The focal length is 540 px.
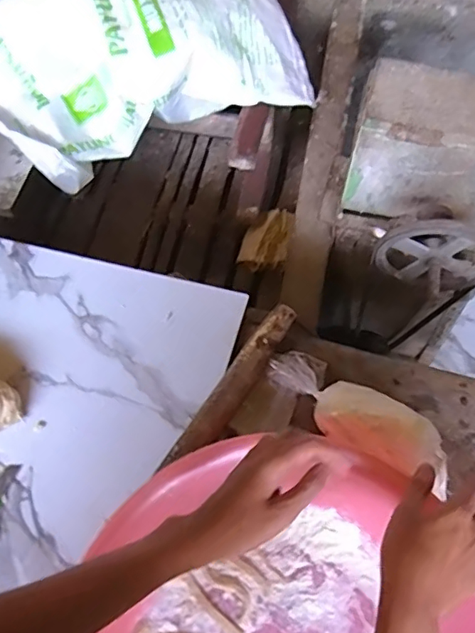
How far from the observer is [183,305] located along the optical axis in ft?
2.41

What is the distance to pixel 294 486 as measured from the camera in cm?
46.2

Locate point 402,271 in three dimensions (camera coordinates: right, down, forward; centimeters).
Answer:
(29.9, -8.2, 96.9)

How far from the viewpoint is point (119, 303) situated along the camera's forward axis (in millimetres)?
736

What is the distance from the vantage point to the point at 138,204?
4.165 ft

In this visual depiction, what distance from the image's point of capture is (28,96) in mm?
1073

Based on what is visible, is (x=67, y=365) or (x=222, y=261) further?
(x=222, y=261)

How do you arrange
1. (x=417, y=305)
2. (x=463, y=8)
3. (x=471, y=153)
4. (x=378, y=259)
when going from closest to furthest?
(x=471, y=153) < (x=378, y=259) < (x=417, y=305) < (x=463, y=8)

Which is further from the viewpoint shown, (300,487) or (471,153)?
(471,153)

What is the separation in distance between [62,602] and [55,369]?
0.34 meters

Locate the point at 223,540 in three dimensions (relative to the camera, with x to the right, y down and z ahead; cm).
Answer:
(-1.0, 17.8, 43.8)

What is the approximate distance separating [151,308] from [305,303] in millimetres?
373

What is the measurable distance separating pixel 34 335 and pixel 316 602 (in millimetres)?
473

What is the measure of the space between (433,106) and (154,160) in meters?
0.72

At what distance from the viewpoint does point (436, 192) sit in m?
0.89

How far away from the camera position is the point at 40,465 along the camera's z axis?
661mm

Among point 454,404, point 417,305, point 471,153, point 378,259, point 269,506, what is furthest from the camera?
point 417,305

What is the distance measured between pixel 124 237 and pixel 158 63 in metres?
0.38

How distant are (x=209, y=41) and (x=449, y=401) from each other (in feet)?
2.54

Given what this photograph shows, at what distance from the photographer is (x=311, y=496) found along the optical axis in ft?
1.48

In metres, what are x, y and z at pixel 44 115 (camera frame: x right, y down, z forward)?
(-0.373, -0.392, 1.068)

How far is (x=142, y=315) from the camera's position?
0.73 meters
